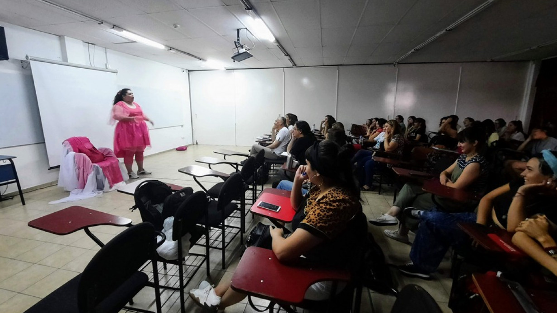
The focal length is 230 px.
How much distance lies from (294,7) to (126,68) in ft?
16.2

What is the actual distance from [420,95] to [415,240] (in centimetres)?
645

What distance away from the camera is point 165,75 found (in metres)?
7.19

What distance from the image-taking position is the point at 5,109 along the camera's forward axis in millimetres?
3517

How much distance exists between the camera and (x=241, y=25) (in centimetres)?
376

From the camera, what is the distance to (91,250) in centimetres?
237

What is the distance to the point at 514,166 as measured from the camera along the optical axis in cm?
218

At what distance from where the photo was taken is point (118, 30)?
3.87 meters

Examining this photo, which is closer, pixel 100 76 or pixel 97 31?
pixel 97 31

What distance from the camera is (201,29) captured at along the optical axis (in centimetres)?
393

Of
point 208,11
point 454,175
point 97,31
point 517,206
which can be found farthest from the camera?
point 97,31

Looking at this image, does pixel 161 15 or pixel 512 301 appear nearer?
pixel 512 301

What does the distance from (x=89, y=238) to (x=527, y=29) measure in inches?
284

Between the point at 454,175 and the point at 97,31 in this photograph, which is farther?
the point at 97,31

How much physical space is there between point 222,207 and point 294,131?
1.90m

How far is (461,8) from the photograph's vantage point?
3.03m

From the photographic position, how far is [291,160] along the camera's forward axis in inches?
113

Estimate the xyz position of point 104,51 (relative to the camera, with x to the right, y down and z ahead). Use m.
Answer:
(-4.02, -2.41, 5.11)

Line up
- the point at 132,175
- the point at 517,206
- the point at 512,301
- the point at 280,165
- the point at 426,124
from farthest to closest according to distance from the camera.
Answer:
the point at 426,124, the point at 280,165, the point at 132,175, the point at 517,206, the point at 512,301

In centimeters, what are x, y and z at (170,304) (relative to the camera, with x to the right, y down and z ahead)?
(-83, 114, 176)

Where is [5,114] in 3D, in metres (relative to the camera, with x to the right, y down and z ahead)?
(-4.36, -0.67, 3.53)

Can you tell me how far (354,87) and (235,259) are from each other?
674 centimetres

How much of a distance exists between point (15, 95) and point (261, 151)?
4.19 m
